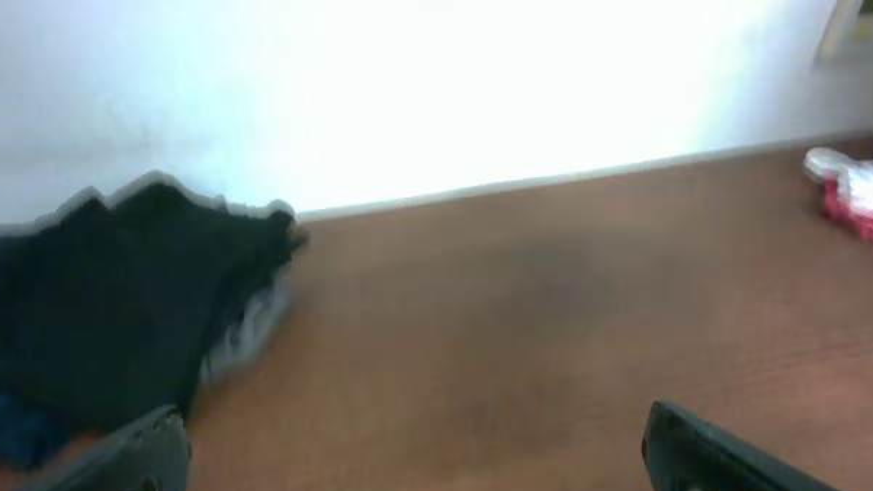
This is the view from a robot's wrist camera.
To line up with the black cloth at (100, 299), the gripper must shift left.
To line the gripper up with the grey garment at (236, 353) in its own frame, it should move 158 mm to the left and 177 mm down.
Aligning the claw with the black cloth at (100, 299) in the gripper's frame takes 257 mm to the left and 121 mm down.
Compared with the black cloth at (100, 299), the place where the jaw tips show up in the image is lower.
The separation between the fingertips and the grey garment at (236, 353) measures 351 mm.
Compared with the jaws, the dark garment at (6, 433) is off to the left.
